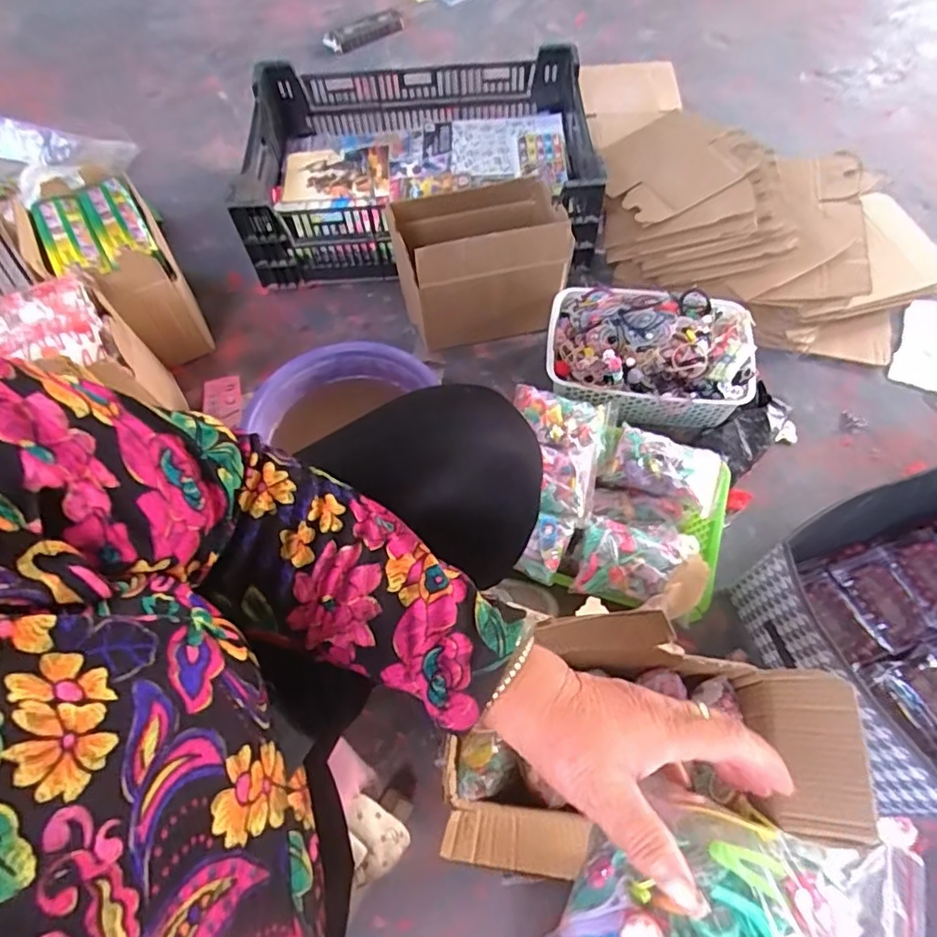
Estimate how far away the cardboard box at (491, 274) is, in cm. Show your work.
Endpoints: (398, 279), (574, 245)
Real size ≈ 28.3 cm
Size in pixels = √((574 − 398)² + (279 − 245)²) = 179 px
Focal length ≈ 590 px
Depth = focal length × real size ÷ size in pixels = 590 × 28.3 ÷ 179 = 93.3 cm
